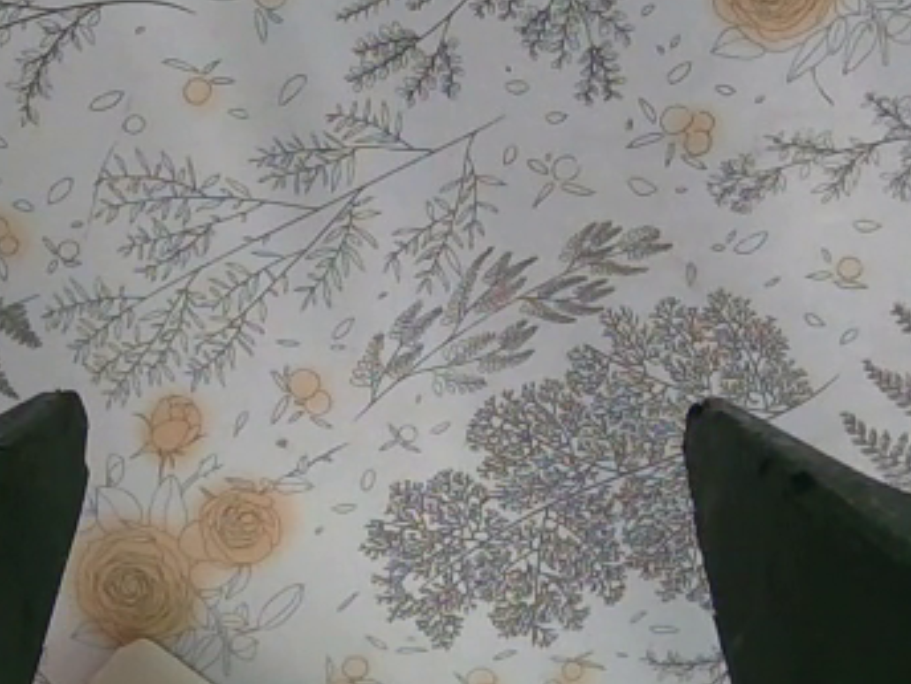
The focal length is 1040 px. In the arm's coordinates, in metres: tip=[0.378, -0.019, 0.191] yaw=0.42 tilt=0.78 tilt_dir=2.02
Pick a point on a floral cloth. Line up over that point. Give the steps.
Floral cloth: pixel (409, 64)
Going straight down, the gripper lands at: (401, 299)
Gap right in the picture ≈ 0.002 m
Gap up in the picture ≈ 0.073 m
Picture right, in the arm's axes = (cos(yaw), sin(yaw)) = (cos(0.42), sin(0.42)) = (0.913, 0.408)
Picture up, in the arm's axes = (-sin(yaw), cos(yaw)) = (-0.408, 0.913)
Move = gap right × picture right + gap up × picture up = 0.002 × (0.913, 0.408) + 0.073 × (-0.408, 0.913) = (-0.028, 0.067) m
Target = tip + move = (0.378, -0.019) + (-0.028, 0.067) = (0.350, 0.048) m
Distance to move = √((-0.028)² + 0.067²) = 0.073 m
Lined up before moving (within 0.02 m)? 0.073 ≥ 0.02, so no
